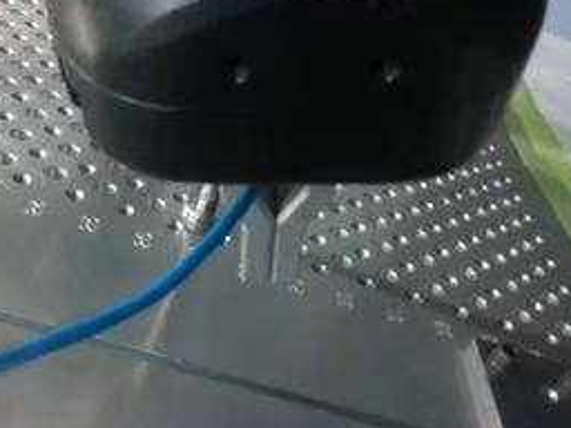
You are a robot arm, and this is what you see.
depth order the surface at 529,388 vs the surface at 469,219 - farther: the surface at 469,219
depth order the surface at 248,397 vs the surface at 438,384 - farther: the surface at 438,384
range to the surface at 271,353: 22.1 cm
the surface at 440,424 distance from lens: 22.3 cm
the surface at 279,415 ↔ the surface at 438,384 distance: 6.7 cm
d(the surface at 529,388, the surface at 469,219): 12.1 cm
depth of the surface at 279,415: 20.0 cm
